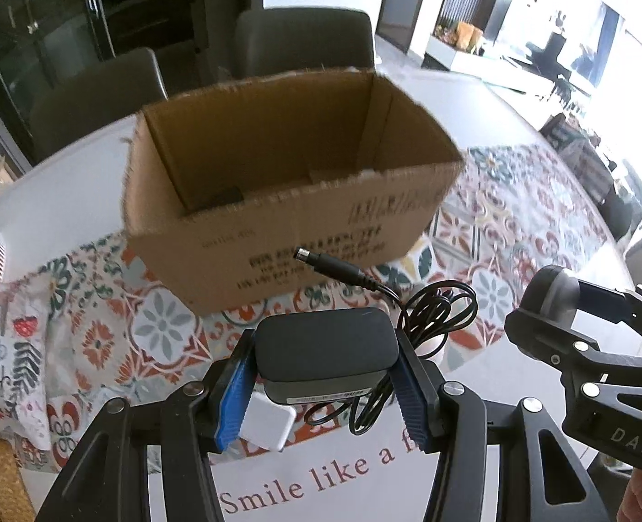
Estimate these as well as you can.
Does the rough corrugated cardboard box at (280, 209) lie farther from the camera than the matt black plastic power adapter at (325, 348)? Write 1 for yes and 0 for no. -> 1
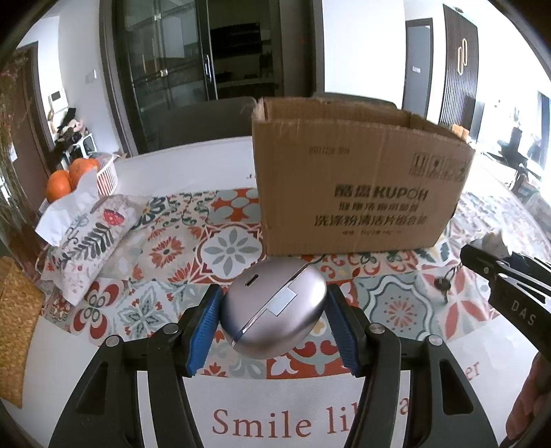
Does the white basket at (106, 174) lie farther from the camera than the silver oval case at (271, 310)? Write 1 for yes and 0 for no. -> 1
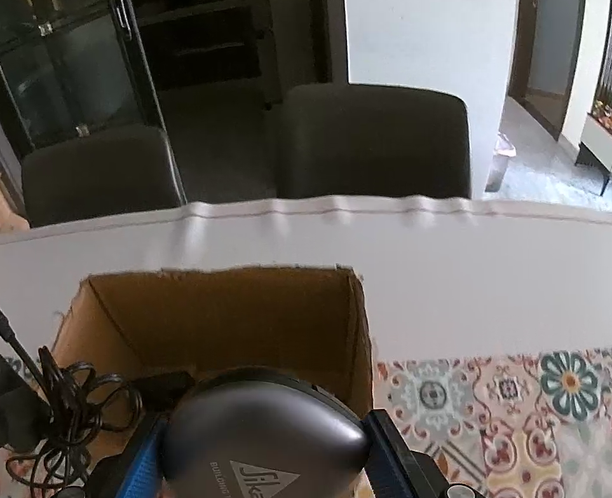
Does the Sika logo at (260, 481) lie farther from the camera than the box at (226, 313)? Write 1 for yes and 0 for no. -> 0
